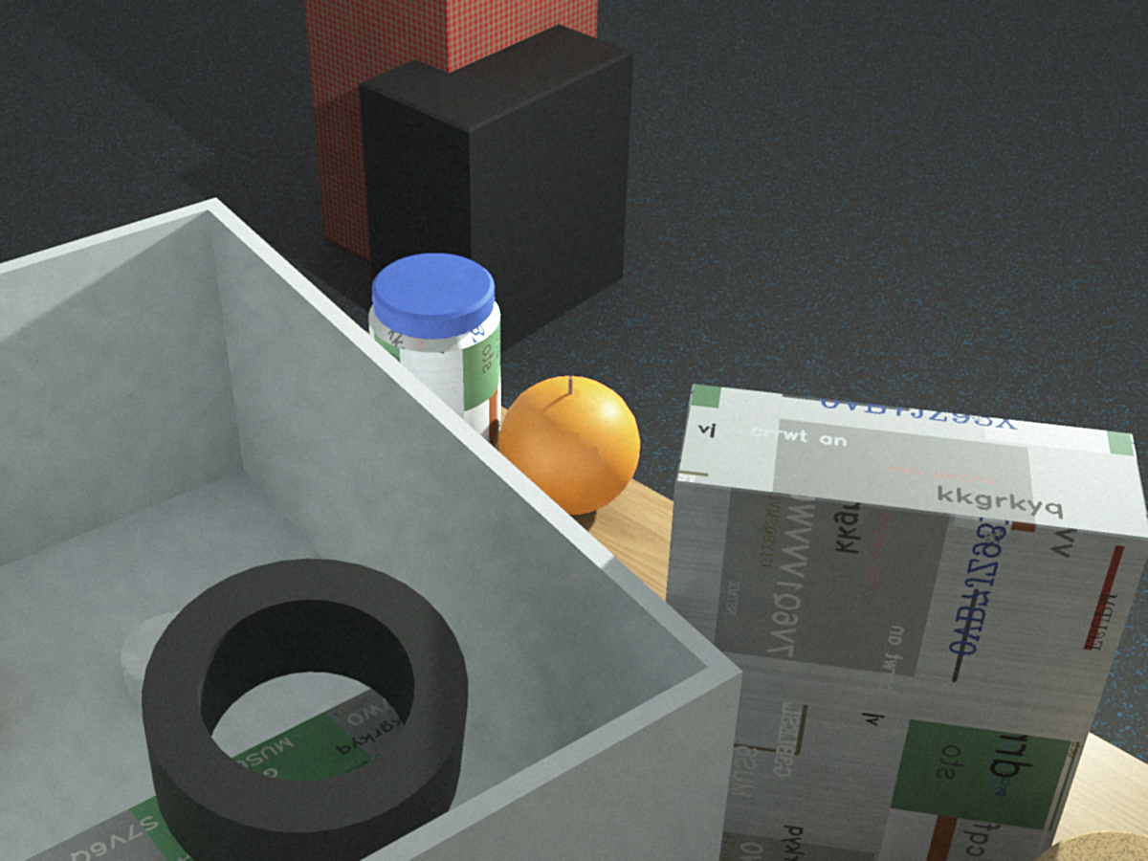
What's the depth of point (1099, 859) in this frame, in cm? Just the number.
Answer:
55.9
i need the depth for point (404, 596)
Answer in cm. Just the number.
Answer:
59.1
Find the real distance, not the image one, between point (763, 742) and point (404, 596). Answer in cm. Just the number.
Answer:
15.1
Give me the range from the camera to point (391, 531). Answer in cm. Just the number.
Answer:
73.9
